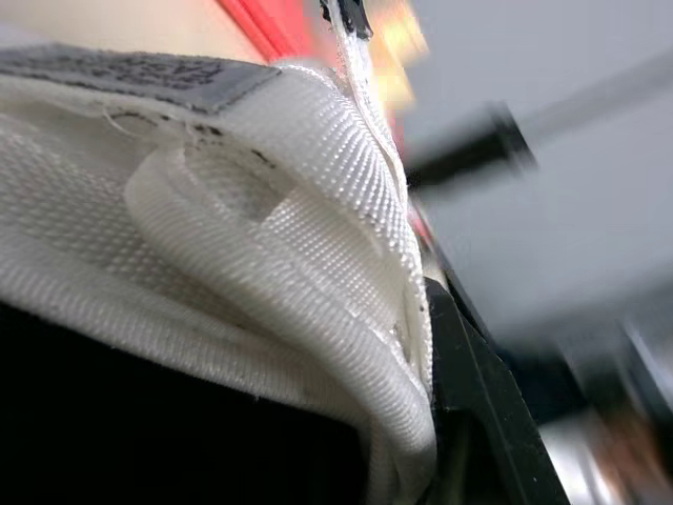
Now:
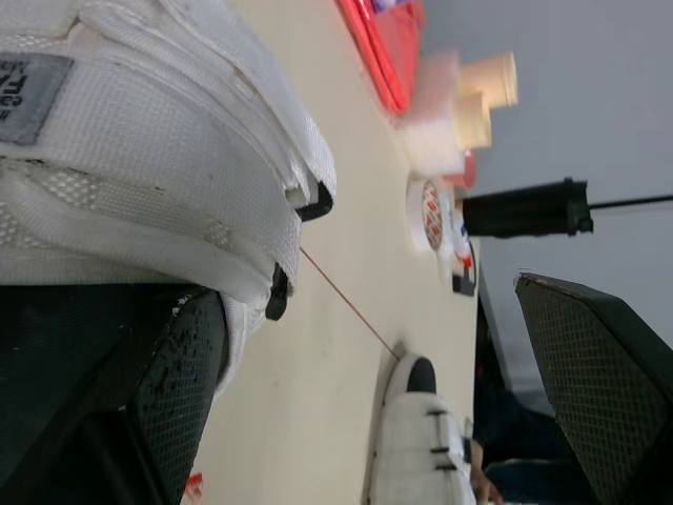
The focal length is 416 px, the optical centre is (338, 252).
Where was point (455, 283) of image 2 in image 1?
hidden
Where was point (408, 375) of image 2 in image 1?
hidden
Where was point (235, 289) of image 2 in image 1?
moved
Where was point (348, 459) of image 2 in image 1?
out of view
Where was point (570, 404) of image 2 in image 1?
on the gripper
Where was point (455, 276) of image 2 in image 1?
hidden
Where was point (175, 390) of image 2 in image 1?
on the gripper
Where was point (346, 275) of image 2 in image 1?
hidden
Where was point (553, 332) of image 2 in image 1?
on the gripper
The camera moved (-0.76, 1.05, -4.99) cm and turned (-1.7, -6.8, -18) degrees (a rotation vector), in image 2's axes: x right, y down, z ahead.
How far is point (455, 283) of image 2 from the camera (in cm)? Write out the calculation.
Same point in image 1: hidden, so can't triangulate
Depth ≈ 59.3 cm
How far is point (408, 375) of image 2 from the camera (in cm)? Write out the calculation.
Same point in image 1: hidden, so can't triangulate
Depth ≈ 35.8 cm
